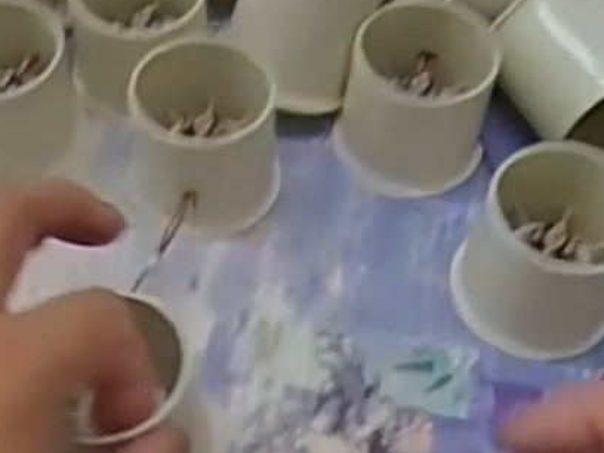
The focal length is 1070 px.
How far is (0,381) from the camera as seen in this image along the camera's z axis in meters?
0.236

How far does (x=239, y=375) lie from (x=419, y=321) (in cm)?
6.7

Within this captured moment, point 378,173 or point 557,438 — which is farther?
point 378,173

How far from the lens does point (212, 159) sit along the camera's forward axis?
37.3 cm

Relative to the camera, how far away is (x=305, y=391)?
359 millimetres

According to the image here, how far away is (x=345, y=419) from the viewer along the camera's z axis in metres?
0.354

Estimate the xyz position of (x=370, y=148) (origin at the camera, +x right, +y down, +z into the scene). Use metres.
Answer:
(0.025, -0.029, 0.405)

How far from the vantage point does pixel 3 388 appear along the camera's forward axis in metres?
0.236

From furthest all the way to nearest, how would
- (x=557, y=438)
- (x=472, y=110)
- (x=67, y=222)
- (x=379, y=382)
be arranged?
(x=472, y=110) > (x=379, y=382) > (x=67, y=222) > (x=557, y=438)

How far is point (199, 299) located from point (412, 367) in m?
0.077

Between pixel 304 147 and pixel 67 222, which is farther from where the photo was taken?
pixel 304 147

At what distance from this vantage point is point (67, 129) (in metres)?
0.413

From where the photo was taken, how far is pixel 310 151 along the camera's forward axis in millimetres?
421

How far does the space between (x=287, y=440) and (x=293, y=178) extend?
0.111 meters

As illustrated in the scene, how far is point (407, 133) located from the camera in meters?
0.400

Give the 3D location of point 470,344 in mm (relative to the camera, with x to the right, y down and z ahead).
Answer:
(58, 41, 376)

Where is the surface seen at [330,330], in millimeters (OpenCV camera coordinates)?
(10, 36, 374)

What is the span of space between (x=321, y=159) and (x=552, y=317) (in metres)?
0.109

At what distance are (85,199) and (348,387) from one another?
11.9cm

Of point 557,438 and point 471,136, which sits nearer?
point 557,438

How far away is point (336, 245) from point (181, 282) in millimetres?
60

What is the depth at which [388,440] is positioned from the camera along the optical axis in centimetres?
35.0

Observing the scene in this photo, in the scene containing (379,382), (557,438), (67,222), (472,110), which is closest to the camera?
(557,438)
